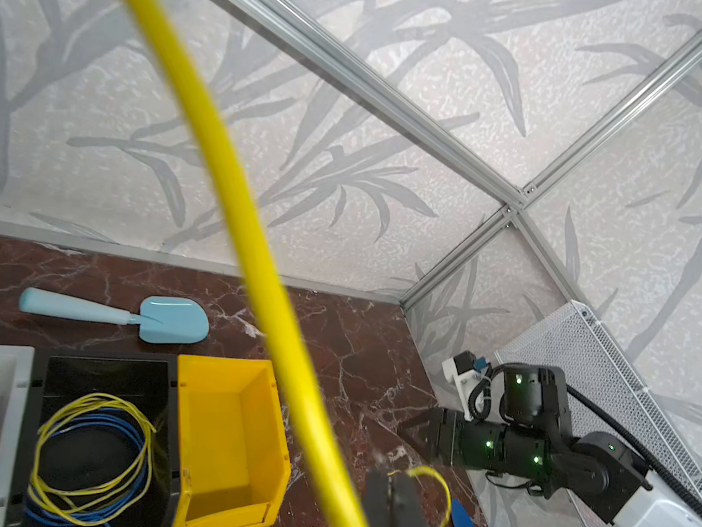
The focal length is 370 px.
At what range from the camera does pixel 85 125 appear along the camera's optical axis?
47.4 cm

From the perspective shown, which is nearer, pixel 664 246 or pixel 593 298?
pixel 664 246

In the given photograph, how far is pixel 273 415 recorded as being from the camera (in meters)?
0.48

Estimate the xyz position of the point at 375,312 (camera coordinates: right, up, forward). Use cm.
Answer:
(6.3, -11.1, 88.2)

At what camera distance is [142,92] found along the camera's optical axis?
46.5 cm

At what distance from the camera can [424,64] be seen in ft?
1.75

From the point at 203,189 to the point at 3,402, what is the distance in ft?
1.07

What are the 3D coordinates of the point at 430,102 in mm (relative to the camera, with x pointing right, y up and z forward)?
(127, 234, 584)

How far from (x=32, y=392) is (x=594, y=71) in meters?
0.87

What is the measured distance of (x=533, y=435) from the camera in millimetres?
415

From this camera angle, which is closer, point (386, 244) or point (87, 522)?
point (87, 522)

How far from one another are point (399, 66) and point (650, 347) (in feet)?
2.04

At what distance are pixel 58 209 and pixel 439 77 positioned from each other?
552 mm

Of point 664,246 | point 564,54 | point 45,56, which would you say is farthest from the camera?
point 664,246

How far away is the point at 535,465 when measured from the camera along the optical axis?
0.40 meters

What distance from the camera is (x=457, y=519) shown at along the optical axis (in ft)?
2.14

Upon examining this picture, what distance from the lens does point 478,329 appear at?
2.865ft

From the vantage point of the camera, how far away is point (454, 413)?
46.7 cm

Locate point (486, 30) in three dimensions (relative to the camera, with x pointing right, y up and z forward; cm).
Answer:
(19.4, 30.6, 52.0)

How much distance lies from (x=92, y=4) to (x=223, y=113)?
0.495 feet

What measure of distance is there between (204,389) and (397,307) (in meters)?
0.55

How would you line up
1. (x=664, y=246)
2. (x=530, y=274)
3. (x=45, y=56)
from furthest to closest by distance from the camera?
(x=530, y=274)
(x=664, y=246)
(x=45, y=56)

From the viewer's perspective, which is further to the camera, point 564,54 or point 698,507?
point 564,54
